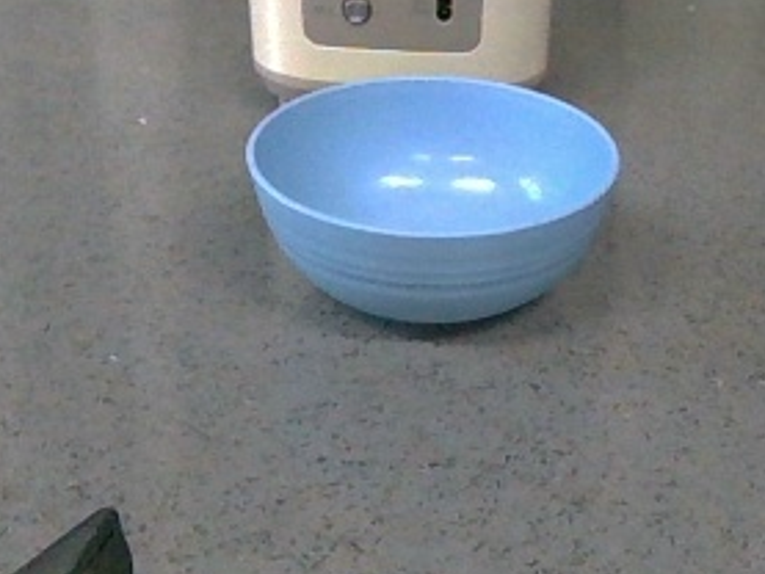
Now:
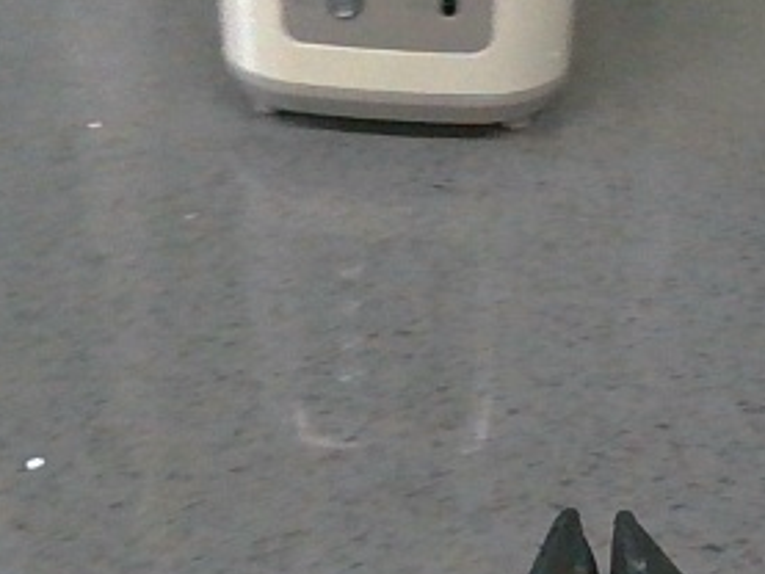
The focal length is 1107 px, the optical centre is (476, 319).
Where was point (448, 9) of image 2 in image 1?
[444, 15]
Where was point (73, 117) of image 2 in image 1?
[123, 115]
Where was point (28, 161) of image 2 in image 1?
[88, 148]
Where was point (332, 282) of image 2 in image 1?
hidden
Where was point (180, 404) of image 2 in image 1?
[228, 317]
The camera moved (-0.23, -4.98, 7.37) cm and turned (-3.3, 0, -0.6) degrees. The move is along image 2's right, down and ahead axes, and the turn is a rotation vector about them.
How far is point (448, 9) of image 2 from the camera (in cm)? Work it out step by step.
Same point in image 1: (444, 15)
Lens distortion: small
Without the rotation = (444, 15) rotated by (3.3, 0, 0.6) degrees = (447, -55)
Parallax in y = -55 − 9 = -64 px
Pixels from centre = -55 − 319 = -374 px
Depth = (focal length × move down − pixels from centre × move ahead) / parallax = (1107 × (-4.98) − (-374) × 7.37) / (-64) = (-5512.86 − (-2756.38)) / (-64) = -2756.48 / (-64) = 43.1 cm
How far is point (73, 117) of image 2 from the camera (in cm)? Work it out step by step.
Same point in image 1: (123, 115)
Lens distortion: small
Without the rotation = (123, 115) rotated by (3.3, 0, 0.6) degrees = (121, 45)
Parallax in y = 45 − 117 = -72 px
Pixels from centre = 45 − 319 = -274 px
Depth = (focal length × move down − pixels from centre × move ahead) / parallax = (1107 × (-4.98) − (-274) × 7.37) / (-72) = (-5512.86 − (-2019.38)) / (-72) = -3493.48 / (-72) = 48.5 cm
